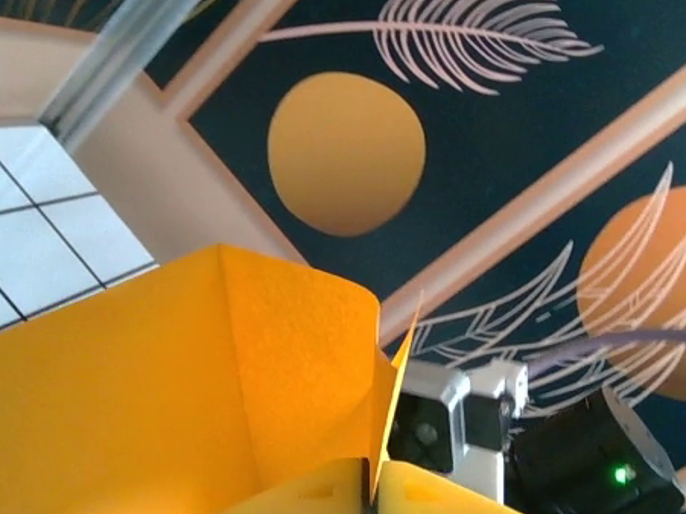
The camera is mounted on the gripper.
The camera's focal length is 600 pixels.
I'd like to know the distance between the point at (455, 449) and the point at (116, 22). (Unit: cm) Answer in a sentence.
distance from the point at (455, 449) to the point at (116, 22) is roughly 60.7 centimeters
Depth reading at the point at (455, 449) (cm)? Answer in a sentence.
Seen from the camera, the point at (455, 449) lies at a depth of 25.2 centimeters.
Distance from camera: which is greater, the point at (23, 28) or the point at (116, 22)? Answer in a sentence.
Between the point at (23, 28) and the point at (116, 22), the object deeper in the scene is the point at (116, 22).
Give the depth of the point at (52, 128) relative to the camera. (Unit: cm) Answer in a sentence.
Relative to the camera, the point at (52, 128) sits at a depth of 71.7 centimeters.
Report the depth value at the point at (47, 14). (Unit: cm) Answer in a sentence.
The depth at the point at (47, 14) is 58.1 centimeters.
